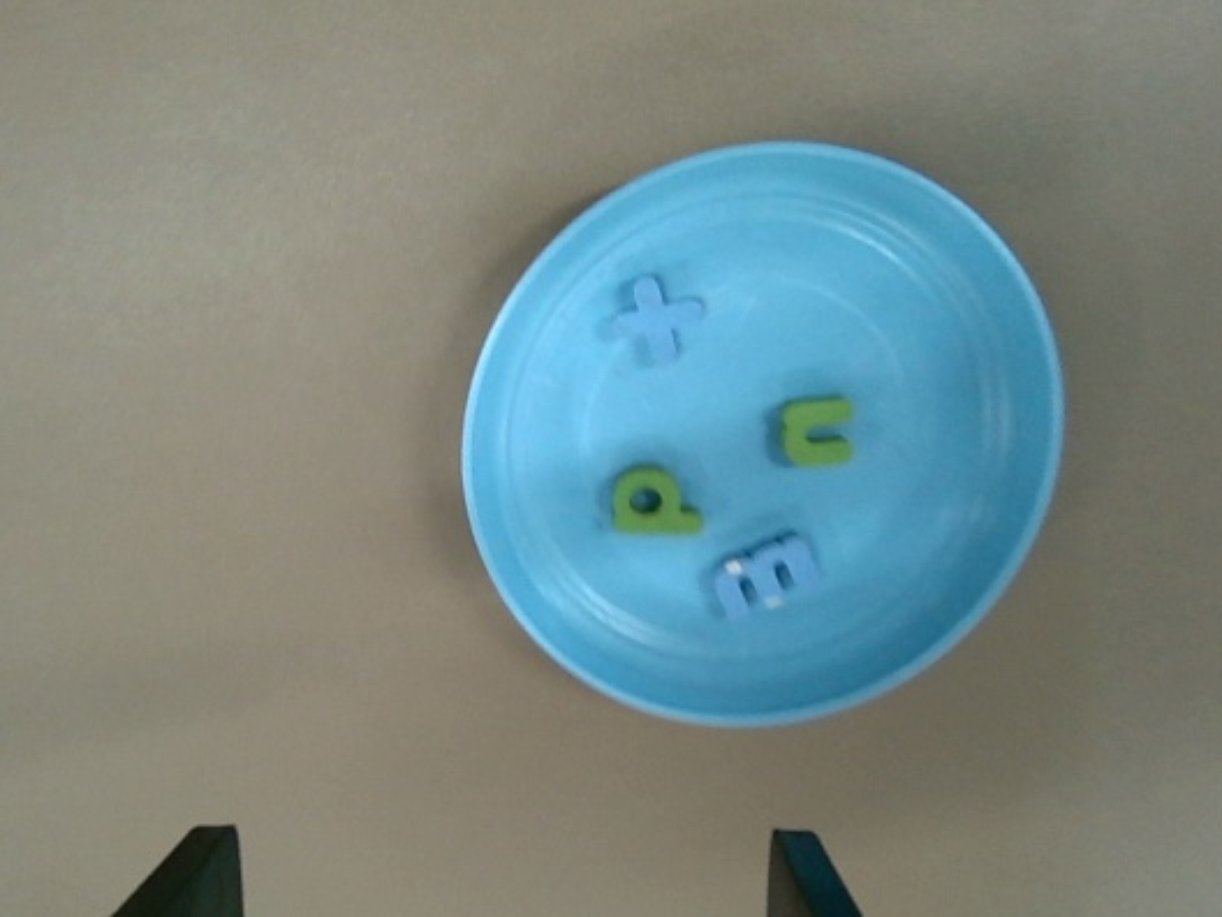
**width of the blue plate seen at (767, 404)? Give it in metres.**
0.197

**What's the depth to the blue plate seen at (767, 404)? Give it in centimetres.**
31.5

